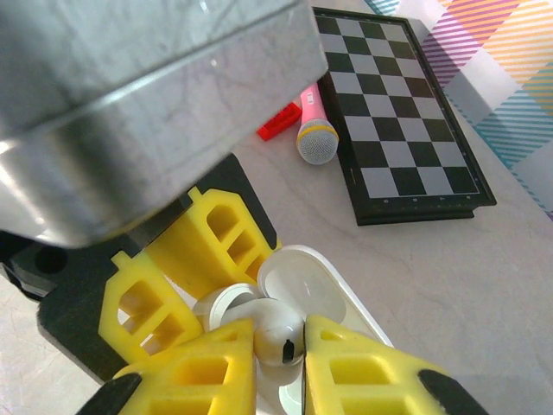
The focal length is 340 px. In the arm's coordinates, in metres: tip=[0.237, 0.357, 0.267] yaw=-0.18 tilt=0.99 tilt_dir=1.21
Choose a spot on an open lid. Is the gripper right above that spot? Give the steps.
Open lid: at (302, 281)
Where the gripper would land: (277, 336)
Gap right in the picture ~ 0.006 m
Gap up in the picture ~ 0.015 m
Picture right, in the arm's axes = (cos(yaw), sin(yaw)) = (cos(-0.18), sin(-0.18)) = (0.984, -0.179)
Picture up, in the arm's axes = (-sin(yaw), cos(yaw)) = (0.179, 0.984)
Move = gap right * picture right + gap up * picture up = 0.006 * (0.984, -0.179) + 0.015 * (0.179, 0.984) = (0.009, 0.014) m
New position = tip + move = (0.237, 0.357) + (0.009, 0.014) = (0.246, 0.371) m
Length of the move = sqrt(0.009**2 + 0.014**2) = 0.017 m
Lined up (within 0.02 m)? 0.017 < 0.02, so yes
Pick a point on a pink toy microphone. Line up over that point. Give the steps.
Pink toy microphone: at (309, 121)
Where the gripper would land: (277, 336)
Gap right in the picture ~ 0.099 m
Gap up in the picture ~ 0.284 m
Picture right, in the arm's axes = (cos(yaw), sin(yaw)) = (cos(-0.18), sin(-0.18)) = (0.984, -0.179)
Picture up, in the arm's axes = (-sin(yaw), cos(yaw)) = (0.179, 0.984)
Move = gap right * picture right + gap up * picture up = 0.099 * (0.984, -0.179) + 0.284 * (0.179, 0.984) = (0.148, 0.262) m
New position = tip + move = (0.237, 0.357) + (0.148, 0.262) = (0.385, 0.619) m
Length of the move = sqrt(0.148**2 + 0.262**2) = 0.301 m
Lined up to begin with (within 0.02 m)? 0.301 >= 0.02, so no
